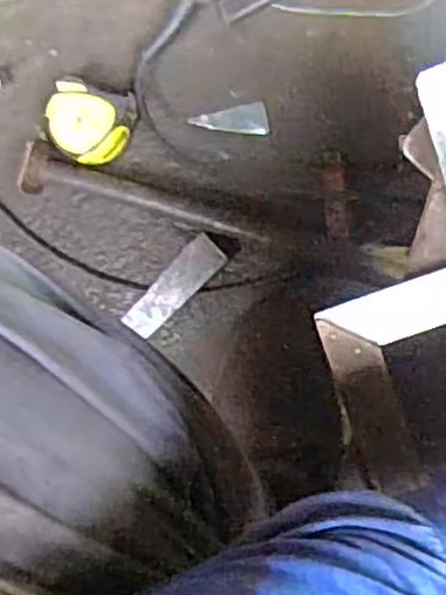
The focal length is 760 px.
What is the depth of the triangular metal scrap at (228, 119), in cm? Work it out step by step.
Edge pixels: (189, 125), (266, 111)
Real size ≈ 6.9 cm
Size in the image = √((266 - 189)² + (125 - 111)²) = 78 px
Depth = focal length · real size / size in the image = 760 · 6.9 / 78 = 67.2 cm
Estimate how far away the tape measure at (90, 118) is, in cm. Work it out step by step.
Edge pixels: (43, 111), (131, 137)
Real size ≈ 7.9 cm
Size in the image = √((131 - 43)² + (137 - 111)²) = 92 px
Depth = focal length · real size / size in the image = 760 · 7.9 / 92 = 65.3 cm
